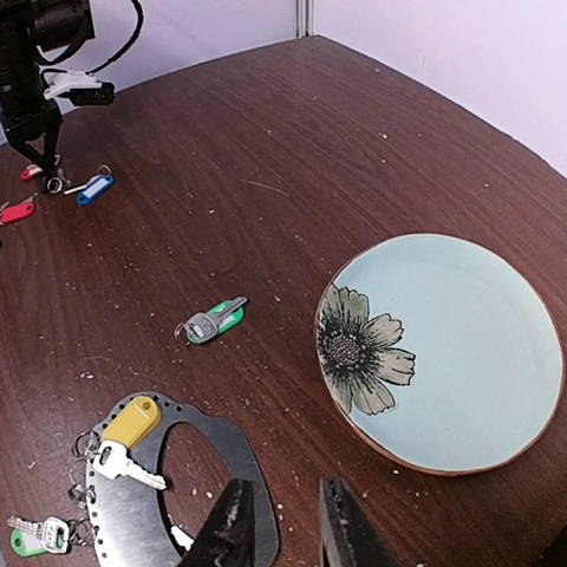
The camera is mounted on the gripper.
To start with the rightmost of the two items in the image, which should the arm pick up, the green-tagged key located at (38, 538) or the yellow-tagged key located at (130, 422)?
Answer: the yellow-tagged key
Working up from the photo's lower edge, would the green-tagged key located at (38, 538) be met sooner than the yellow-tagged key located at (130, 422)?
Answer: yes
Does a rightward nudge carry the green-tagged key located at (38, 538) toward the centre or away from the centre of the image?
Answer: toward the centre
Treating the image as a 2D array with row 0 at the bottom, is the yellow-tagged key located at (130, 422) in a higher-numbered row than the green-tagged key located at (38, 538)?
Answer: yes
